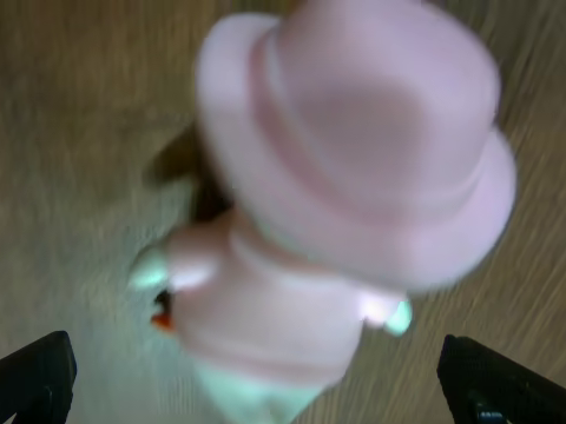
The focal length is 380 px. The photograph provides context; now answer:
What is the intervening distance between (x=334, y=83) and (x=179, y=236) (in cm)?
5.4

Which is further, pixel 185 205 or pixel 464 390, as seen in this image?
pixel 185 205

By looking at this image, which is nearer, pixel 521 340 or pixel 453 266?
pixel 453 266

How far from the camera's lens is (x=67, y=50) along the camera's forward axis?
9.4 cm

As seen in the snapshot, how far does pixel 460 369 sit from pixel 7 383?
0.093 m

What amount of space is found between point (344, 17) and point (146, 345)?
134mm

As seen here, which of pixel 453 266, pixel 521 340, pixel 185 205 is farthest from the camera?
pixel 521 340

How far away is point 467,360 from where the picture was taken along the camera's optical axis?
8.6cm

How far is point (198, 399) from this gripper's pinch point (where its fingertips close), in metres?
0.088

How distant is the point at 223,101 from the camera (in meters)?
0.066

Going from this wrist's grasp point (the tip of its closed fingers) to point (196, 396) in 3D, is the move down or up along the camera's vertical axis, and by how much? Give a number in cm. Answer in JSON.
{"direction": "down", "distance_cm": 4.4}

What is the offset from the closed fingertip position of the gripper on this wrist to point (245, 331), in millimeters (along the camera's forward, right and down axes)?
(-7, -4, -7)

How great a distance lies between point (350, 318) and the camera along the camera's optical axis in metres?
0.096

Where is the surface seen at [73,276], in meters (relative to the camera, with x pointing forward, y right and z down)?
(0.128, -0.072, 0.022)

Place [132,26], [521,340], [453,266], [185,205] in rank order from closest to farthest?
[453,266] → [132,26] → [185,205] → [521,340]

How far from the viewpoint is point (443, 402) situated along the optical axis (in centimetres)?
17.3

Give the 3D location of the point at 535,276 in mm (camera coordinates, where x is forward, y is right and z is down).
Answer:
(141, 91, 23)

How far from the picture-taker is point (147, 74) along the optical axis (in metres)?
0.099

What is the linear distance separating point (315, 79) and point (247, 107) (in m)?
0.013

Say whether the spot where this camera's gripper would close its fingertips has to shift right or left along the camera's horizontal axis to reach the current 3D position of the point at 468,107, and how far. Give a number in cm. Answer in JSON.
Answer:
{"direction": "right", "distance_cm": 3.5}

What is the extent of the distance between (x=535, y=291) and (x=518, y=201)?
0.137 ft

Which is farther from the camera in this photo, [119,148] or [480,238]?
[119,148]

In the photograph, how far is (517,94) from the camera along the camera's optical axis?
0.356ft

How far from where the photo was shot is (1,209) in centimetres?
11.5

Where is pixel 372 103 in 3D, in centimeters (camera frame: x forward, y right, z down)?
(6.2, 1.4, -1.7)

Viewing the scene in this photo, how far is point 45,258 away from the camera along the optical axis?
0.124m

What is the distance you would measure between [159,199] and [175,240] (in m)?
0.028
